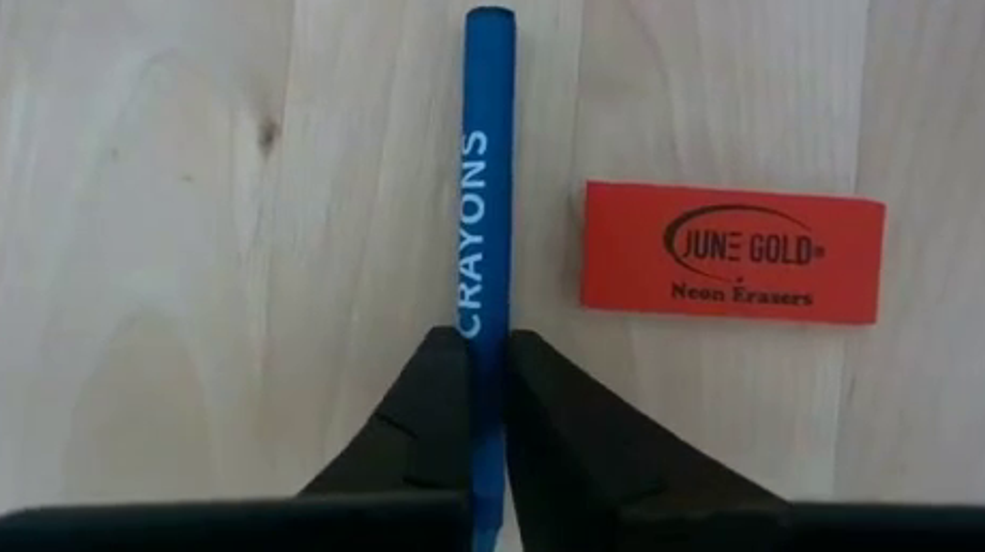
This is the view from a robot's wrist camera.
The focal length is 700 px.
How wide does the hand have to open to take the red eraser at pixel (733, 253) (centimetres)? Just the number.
1.8
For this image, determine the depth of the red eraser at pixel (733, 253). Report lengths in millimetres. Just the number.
98
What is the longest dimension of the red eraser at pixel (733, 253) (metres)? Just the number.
0.043
